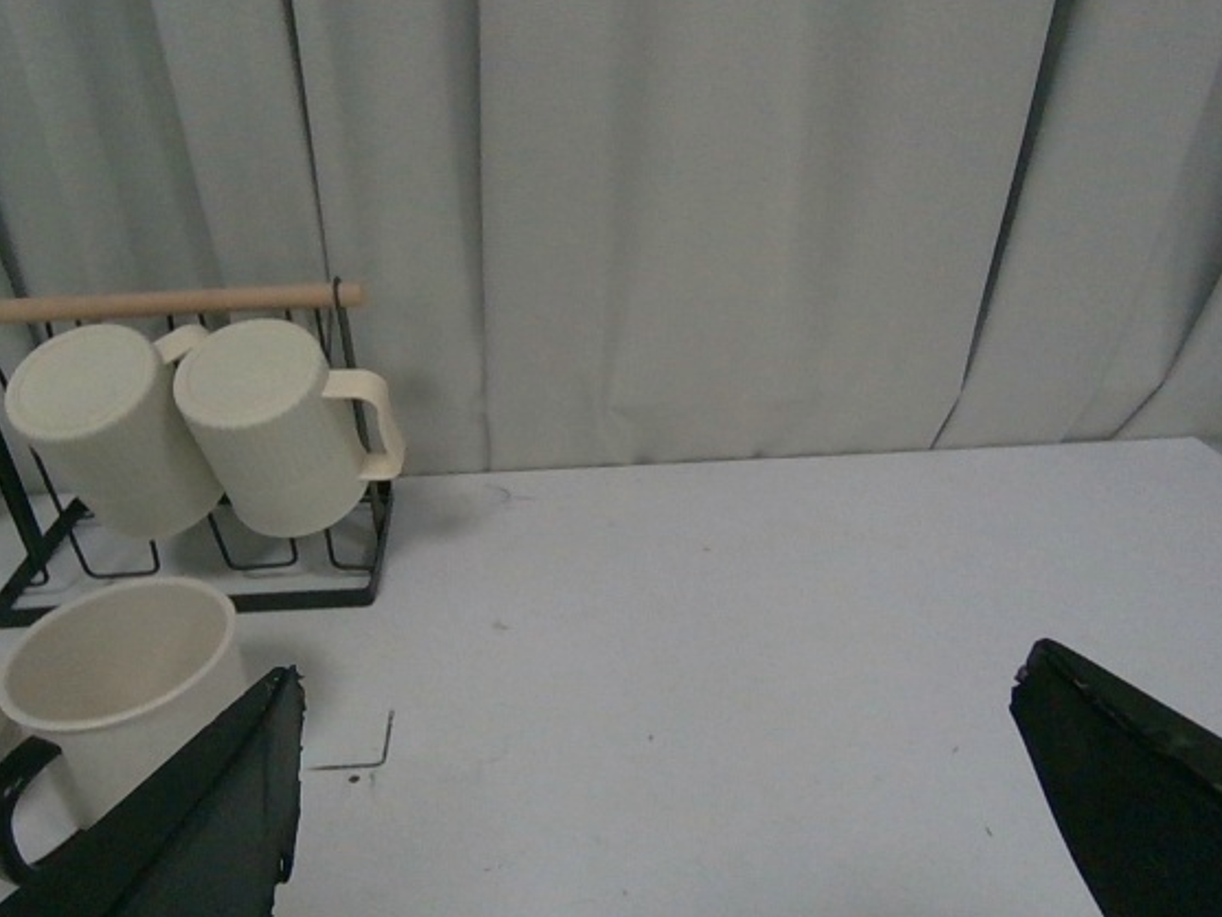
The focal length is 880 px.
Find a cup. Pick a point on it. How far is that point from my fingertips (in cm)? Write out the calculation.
Where the fingertips would meet: pixel (622, 671), depth ≈ 10.0 cm
Cup: pixel (86, 398), depth ≈ 42.3 cm
Ahead = object depth − fingertip depth = 42.3 − 10.0 = 32.3 cm
Right of the fingertips ≈ -23.6 cm
Down from the fingertips ≈ -6.0 cm
Distance = √(ahead² + right² + down²) = √(32.3² + (-23.6)² + (-6.0)²) = 40.5 cm
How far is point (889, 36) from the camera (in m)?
0.47
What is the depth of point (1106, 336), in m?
0.59
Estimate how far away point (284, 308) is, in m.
0.49
